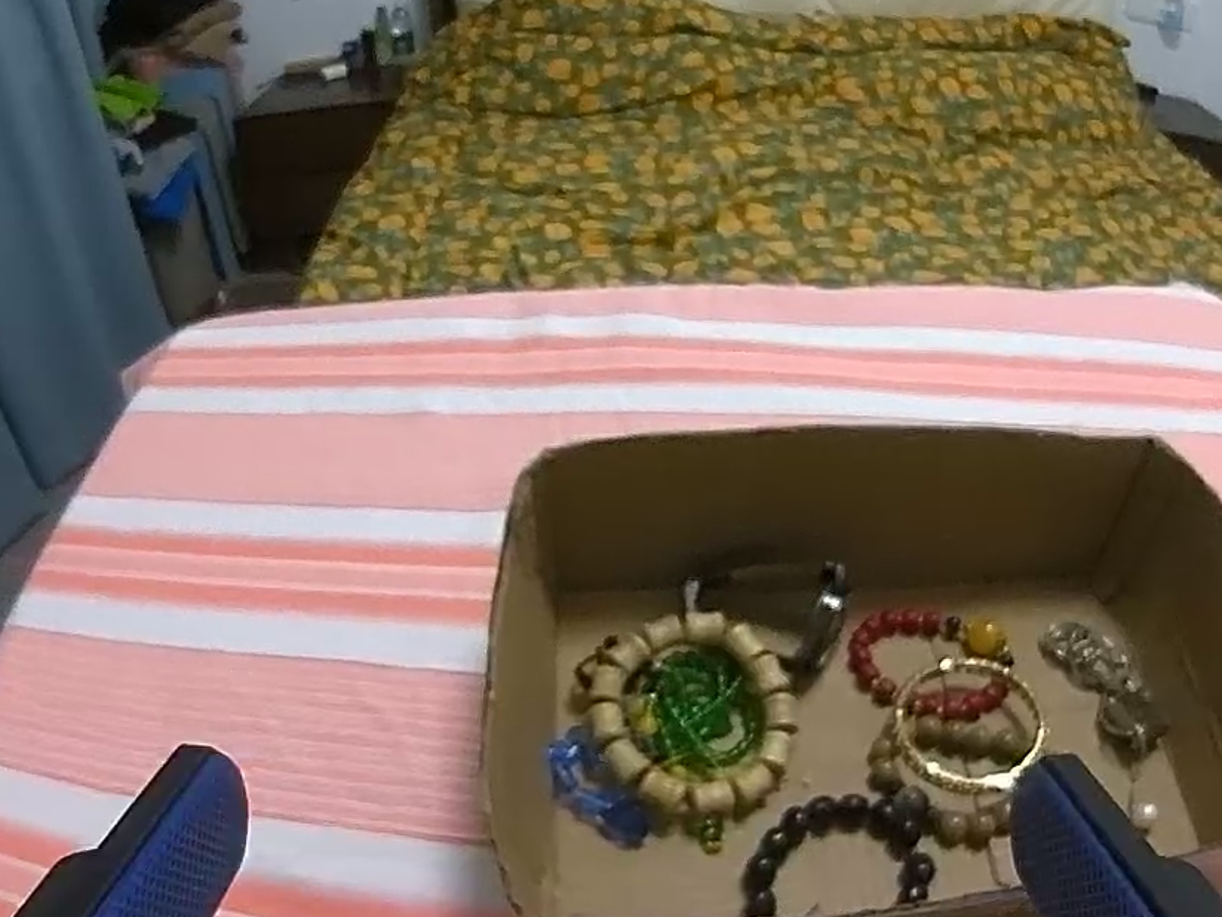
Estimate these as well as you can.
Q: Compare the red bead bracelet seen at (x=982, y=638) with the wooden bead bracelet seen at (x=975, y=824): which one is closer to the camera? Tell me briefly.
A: The wooden bead bracelet is closest.
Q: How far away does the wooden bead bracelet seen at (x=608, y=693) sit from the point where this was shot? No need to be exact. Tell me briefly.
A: About 35 centimetres from the camera.
